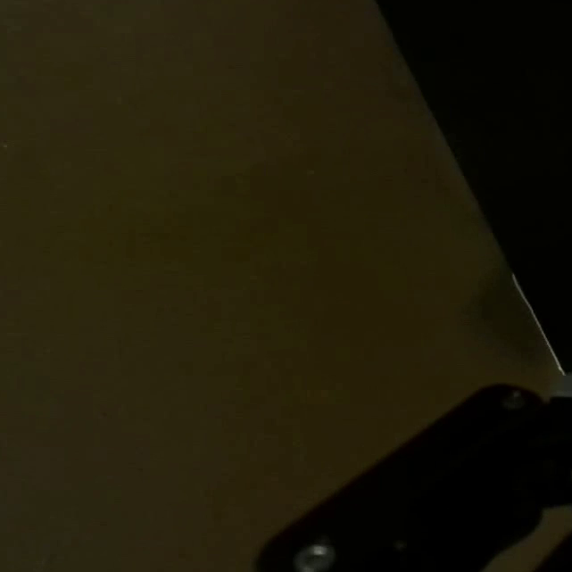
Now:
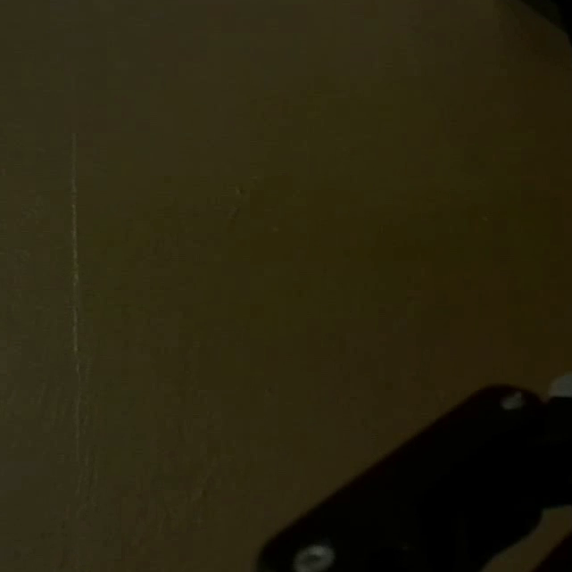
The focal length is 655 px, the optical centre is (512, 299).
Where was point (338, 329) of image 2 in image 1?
[171, 324]
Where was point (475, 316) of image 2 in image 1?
[325, 282]
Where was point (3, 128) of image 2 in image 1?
out of view
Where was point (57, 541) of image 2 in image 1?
out of view
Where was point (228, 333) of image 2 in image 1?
[24, 354]
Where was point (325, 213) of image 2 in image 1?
[115, 184]
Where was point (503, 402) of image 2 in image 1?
on the gripper
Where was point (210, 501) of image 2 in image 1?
[59, 568]
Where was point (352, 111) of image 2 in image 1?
[118, 50]
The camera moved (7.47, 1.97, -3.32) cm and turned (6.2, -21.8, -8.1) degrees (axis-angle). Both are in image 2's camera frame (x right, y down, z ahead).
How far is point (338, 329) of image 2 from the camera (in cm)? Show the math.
Same point in image 1: (171, 324)
Lens distortion: small
With the camera's turn undone = (171, 324) rotated by (-6.2, 21.8, 8.1) degrees = (440, 363)
Shift in x = 440 − 338 = 102 px
Pixels from centre = 440 − 512 = -72 px
Depth = (focal length × move right − pixels from centre × move ahead) / shift = (655 × 7.47 − (-72) × (-3.32)) / 102 = (4892.85 − 239.04) / 102 = 4653.81 / 102 = 45.6 cm
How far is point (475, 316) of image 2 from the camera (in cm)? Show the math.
Same point in image 1: (325, 282)
Lens distortion: small
With the camera's turn undone = (325, 282) rotated by (-6.2, 21.8, 8.1) degrees = (578, 345)
Shift in x = 578 − 475 = 103 px
Pixels from centre = 578 − 512 = 66 px
Depth = (focal length × move right − pixels from centre × move ahead) / shift = (655 × 7.47 − 66 × (-3.32)) / 103 = (4892.85 − (-219.12)) / 103 = 5111.97 / 103 = 49.6 cm
